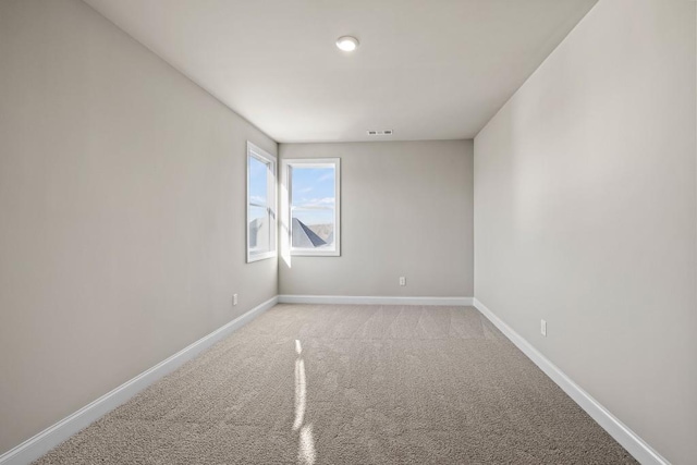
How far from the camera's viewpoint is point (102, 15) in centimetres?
237

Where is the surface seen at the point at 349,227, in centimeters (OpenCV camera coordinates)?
(1, -8, 585)

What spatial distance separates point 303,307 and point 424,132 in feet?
9.45

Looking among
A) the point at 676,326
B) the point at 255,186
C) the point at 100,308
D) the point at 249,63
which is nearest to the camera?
the point at 676,326

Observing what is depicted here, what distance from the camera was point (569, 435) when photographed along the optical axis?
2107mm

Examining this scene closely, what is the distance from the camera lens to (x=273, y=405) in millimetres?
2469

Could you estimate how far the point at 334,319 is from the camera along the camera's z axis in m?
4.80

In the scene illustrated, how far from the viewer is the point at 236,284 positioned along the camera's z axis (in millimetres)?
4355

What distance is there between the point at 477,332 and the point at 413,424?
2219 mm

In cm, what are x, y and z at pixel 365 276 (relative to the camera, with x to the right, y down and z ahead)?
(25, 64, 583)

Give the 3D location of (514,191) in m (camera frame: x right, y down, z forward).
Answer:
(1.57, -0.39, 3.76)

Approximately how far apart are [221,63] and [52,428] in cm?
256

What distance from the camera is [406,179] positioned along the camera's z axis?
5.75 metres

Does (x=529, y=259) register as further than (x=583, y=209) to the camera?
Yes

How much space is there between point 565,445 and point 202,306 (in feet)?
9.60

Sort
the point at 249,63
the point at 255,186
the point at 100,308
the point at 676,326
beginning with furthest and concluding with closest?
the point at 255,186 > the point at 249,63 > the point at 100,308 > the point at 676,326

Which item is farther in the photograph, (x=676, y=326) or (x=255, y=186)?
(x=255, y=186)

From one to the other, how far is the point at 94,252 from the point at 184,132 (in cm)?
137

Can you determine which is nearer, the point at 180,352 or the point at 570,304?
the point at 570,304

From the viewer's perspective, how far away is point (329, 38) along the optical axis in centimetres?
264

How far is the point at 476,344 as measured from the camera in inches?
149

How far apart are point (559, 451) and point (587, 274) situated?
39.3 inches

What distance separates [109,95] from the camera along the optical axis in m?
2.42
